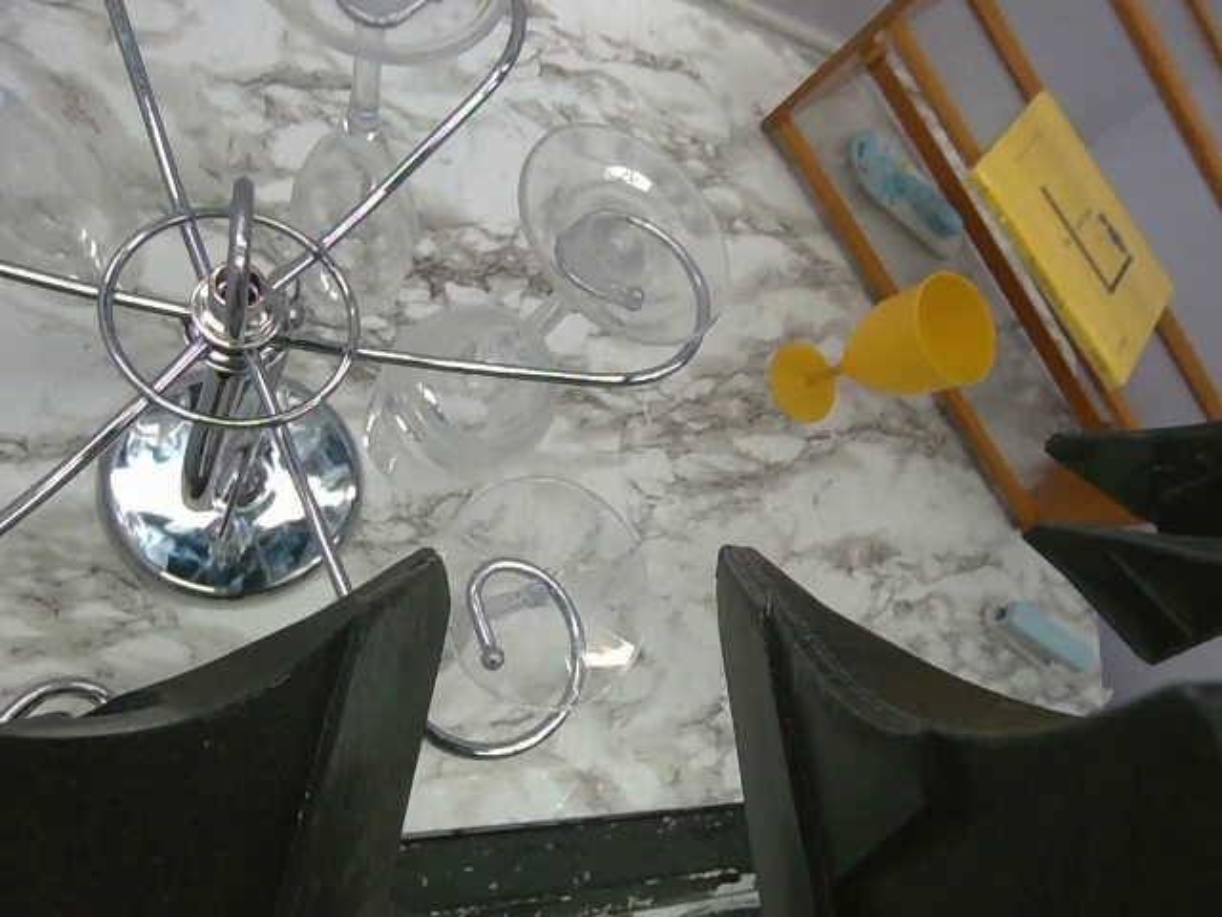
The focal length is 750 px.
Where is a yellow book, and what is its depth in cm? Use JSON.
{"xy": [1075, 237], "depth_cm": 60.1}
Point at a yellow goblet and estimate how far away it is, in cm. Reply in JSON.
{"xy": [909, 348], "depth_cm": 52.4}
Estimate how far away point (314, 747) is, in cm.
8.2
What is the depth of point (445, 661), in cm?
49.9
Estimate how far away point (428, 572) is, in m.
0.13
